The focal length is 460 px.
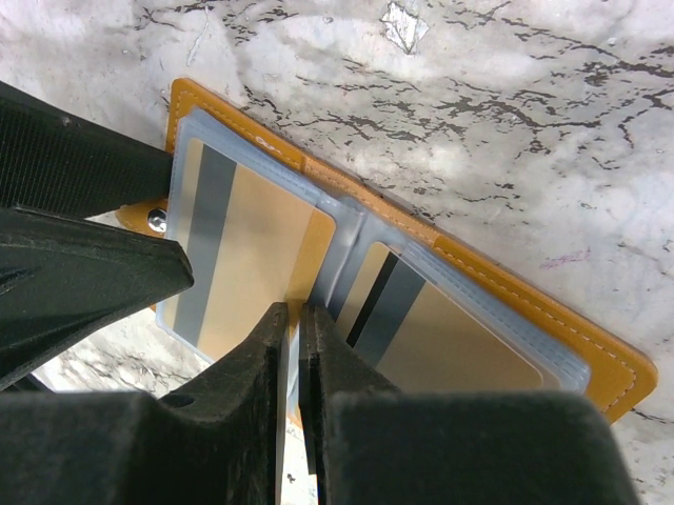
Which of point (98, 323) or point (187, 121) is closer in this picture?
point (98, 323)

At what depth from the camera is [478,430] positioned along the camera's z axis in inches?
1.28

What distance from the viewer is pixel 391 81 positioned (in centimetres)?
11.3

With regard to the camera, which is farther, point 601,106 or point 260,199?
point 260,199

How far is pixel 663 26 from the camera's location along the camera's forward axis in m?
0.083

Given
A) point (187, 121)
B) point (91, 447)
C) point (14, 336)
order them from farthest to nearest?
point (187, 121)
point (14, 336)
point (91, 447)

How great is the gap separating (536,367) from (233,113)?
11.2cm

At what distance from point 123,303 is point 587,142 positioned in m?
0.118

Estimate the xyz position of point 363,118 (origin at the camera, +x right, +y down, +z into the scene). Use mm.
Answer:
(7, -35, 121)

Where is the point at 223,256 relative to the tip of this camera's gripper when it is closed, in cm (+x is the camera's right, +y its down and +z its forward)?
(-2.6, -1.8, 0.4)

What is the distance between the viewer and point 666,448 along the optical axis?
0.109m

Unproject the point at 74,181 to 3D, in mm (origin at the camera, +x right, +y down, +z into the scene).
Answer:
(-86, -23, 144)

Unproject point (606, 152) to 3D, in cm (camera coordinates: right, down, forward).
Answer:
(5.5, -2.0, 9.4)

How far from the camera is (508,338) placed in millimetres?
113

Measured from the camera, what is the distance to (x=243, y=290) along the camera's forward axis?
0.507 ft

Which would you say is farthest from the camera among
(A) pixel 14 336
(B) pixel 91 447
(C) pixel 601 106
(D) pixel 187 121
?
(D) pixel 187 121

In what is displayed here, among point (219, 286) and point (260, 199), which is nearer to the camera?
point (260, 199)

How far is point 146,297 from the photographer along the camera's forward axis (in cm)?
12.2

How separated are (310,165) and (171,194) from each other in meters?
0.054

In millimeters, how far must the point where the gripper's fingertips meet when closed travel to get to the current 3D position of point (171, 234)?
55

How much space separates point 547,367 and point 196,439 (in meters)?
0.093

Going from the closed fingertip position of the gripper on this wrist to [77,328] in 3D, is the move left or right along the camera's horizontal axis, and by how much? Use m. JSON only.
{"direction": "left", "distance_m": 0.056}

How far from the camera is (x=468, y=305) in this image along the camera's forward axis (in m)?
0.116

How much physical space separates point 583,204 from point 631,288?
2.1cm

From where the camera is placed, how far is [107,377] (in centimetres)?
27.4

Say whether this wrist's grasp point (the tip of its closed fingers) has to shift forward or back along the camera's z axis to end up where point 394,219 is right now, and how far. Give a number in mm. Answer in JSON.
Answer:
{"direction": "back", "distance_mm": 24}
